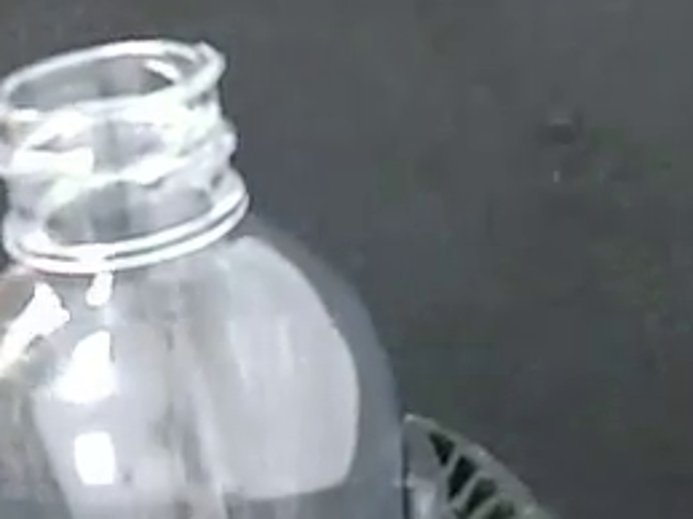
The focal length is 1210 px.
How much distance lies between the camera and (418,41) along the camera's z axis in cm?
25.6

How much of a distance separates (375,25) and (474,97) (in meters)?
0.03

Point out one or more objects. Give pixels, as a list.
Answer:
- clear bottle [161, 485]

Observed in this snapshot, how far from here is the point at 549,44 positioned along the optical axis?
0.26 m

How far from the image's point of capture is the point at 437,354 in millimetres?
233

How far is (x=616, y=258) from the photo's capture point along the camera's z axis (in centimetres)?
24.2

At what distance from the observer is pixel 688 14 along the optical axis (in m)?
0.26

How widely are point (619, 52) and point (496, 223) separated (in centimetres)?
4.5

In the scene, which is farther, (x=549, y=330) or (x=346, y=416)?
(x=549, y=330)

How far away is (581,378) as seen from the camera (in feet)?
0.77

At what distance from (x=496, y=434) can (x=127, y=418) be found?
5.14 inches

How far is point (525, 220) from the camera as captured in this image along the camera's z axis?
243 millimetres

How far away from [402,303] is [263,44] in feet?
0.21

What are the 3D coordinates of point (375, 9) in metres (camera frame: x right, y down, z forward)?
(0.006, -0.052, 0.258)

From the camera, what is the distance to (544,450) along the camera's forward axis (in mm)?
228

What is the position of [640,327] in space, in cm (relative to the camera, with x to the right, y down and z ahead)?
(5.5, 1.3, 23.7)
